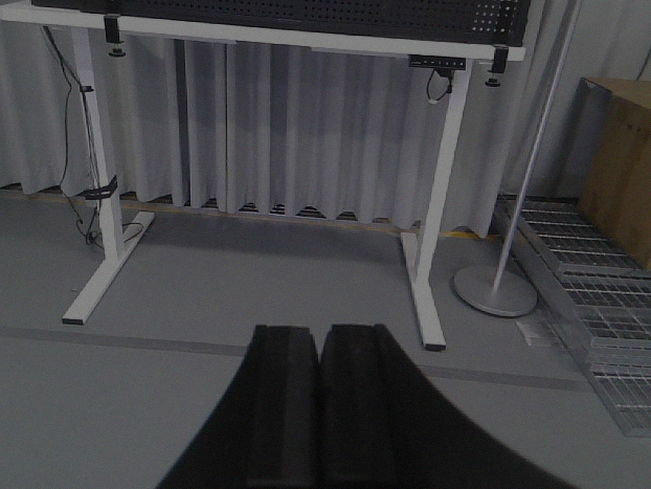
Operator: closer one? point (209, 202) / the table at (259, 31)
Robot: the table at (259, 31)
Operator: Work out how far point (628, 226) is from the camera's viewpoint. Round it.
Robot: 1.7m
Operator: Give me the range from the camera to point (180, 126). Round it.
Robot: 2.0m
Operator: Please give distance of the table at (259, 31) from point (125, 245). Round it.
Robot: 1.0m
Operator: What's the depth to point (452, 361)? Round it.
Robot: 1.5m
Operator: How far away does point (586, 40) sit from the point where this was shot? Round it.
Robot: 1.9m
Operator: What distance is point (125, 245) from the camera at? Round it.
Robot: 1.9m
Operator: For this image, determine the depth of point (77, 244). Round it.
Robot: 1.9m
